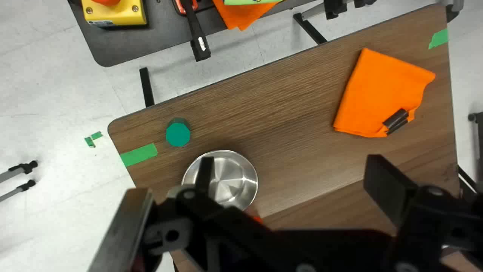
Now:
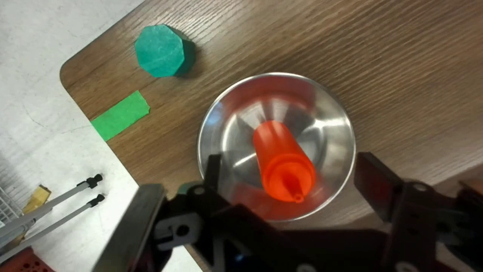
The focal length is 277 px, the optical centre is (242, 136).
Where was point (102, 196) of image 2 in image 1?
[33, 182]
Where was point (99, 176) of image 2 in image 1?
[35, 162]
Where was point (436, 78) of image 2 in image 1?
[298, 161]
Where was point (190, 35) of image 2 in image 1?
[189, 121]
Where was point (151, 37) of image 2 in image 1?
[175, 128]
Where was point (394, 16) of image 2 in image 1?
[284, 132]
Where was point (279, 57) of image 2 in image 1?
[231, 140]
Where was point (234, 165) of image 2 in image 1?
hidden
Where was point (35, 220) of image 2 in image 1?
out of view
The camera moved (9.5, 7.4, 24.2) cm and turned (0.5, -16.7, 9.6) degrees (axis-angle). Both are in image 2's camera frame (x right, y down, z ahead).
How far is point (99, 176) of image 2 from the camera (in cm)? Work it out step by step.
In image 1: (35, 162)
Lens distortion: small
Corrected for the turn = (35, 162) rotated by (-0.5, 16.7, -9.6) degrees = (146, 184)
Disparity in x = 146 - 99 = 47 px
Pixels from centre = 146 - 242 = -96 px
Depth = (focal length · move right - pixels from centre · move ahead) / disparity = (277 · 9.5 - (-96) · 24.2) / 47 = (2631.5 - (-2323.2)) / 47 = 4954.7 / 47 = 105.4 cm
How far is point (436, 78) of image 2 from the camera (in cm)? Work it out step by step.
In image 1: (298, 161)
Lens distortion: small
Corrected for the turn = (298, 161) rotated by (-0.5, 16.7, -9.6) degrees = (394, 148)
Disparity in y = 148 - 78 = 70 px
Pixels from centre = 148 - 136 = 12 px
Depth = (focal length · move down - pixels from centre · move ahead) / disparity = (277 · 7.4 - 12 · 24.2) / 70 = (2049.8 - 290.4) / 70 = 1759.4 / 70 = 25.1 cm
